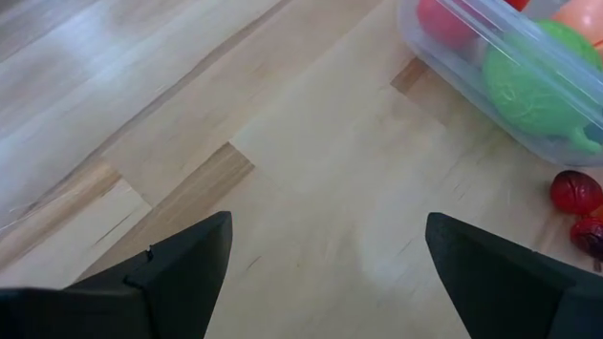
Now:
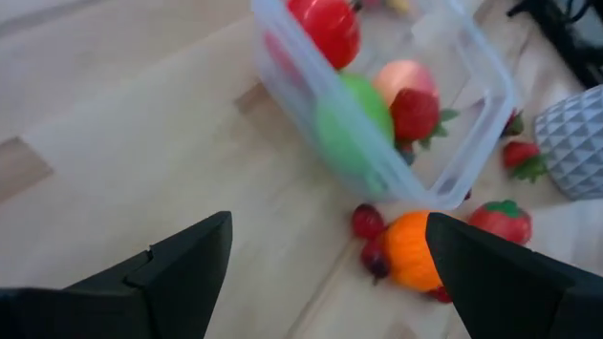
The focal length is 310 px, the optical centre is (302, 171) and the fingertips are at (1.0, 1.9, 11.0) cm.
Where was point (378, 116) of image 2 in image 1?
[585, 53]
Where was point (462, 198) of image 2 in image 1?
out of view
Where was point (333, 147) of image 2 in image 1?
[515, 109]
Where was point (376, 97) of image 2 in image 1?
[570, 35]
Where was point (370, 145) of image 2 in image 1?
[579, 85]
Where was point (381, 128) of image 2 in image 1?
[594, 64]
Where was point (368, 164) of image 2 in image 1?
[575, 116]
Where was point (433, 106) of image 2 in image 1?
out of view
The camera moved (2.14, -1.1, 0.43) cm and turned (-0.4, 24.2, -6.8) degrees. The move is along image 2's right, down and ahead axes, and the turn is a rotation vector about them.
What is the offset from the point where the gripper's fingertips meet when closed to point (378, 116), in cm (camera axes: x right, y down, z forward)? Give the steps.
In image 1: (585, 53)
Lens distortion: small
Without the rotation = (585, 53) rotated by (0.4, -24.2, 6.8) degrees = (413, 98)
Disparity in x = 413 − 378 = 35 px
Pixels from centre = 413 − 302 = 111 px
Depth = (focal length × move right − pixels from centre × move ahead) / disparity = (310 × 2.14 − 111 × 0.43) / 35 = (663.4 − 47.73) / 35 = 615.67 / 35 = 17.6 cm
Right of the camera = (x − centre x) × depth / focal length = (378 − 302) × 17.6 / 310 = 4.3 cm
Down from the camera = (y − centre y) × depth / focal length = (116 − 171) × 17.6 / 310 = -3.1 cm
Offset = (right, down, depth) − fingertips = (4.3, -3.1, 17.6) − (1.0, 1.9, 11.0) = (3.3, -5.0, 6.6) cm
Between the fingers? no
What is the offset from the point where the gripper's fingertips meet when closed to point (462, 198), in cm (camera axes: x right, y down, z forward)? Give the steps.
In image 1: out of view, so can't triangulate
Depth by eye ≈ 16.8 cm
Right of the camera = (x − centre x) × depth / focal length = (462 − 302) × 16.8 / 310 = 8.7 cm
Down from the camera = (y − centre y) × depth / focal length = (198 − 171) × 16.8 / 310 = 1.5 cm
Offset = (right, down, depth) − fingertips = (8.7, 1.5, 16.8) − (1.0, 1.9, 11.0) = (7.7, -0.4, 5.8) cm
Between the fingers? no
